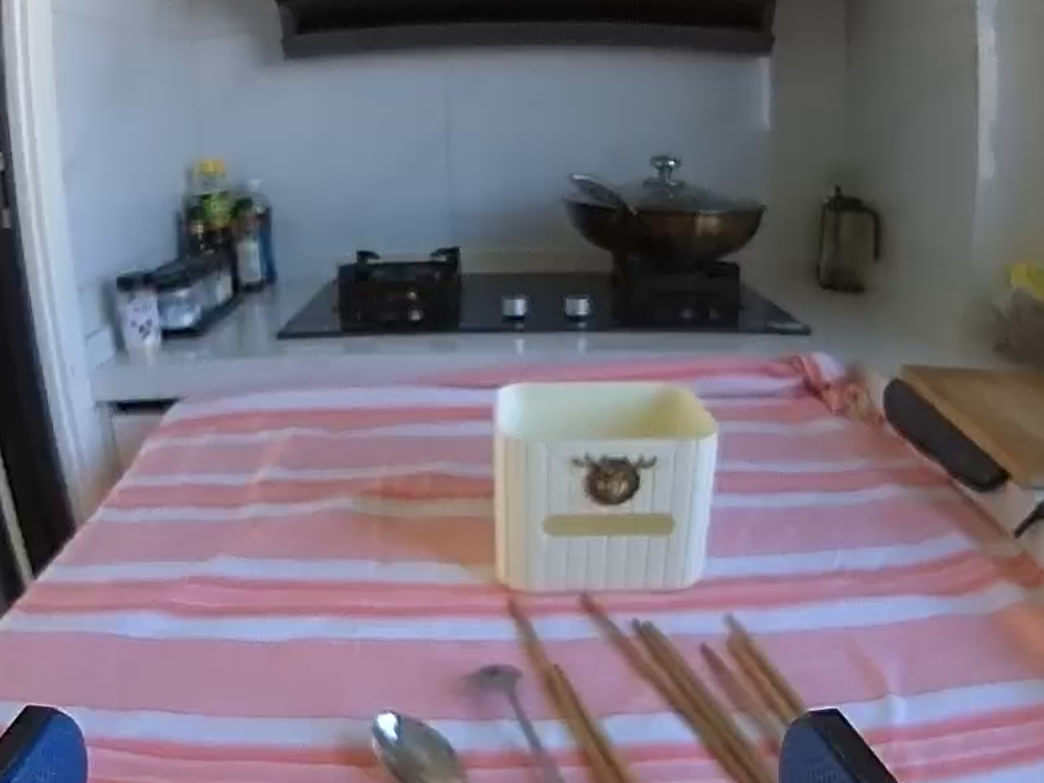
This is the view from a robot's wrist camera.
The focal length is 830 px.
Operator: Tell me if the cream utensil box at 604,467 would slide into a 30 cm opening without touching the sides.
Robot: yes
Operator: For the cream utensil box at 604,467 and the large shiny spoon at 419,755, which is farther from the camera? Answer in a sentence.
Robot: Of the cream utensil box at 604,467 and the large shiny spoon at 419,755, the one sitting further away is the cream utensil box.
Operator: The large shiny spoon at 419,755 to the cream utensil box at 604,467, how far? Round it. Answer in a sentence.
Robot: A straight line from the large shiny spoon at 419,755 to the cream utensil box at 604,467 would be 24 cm long.
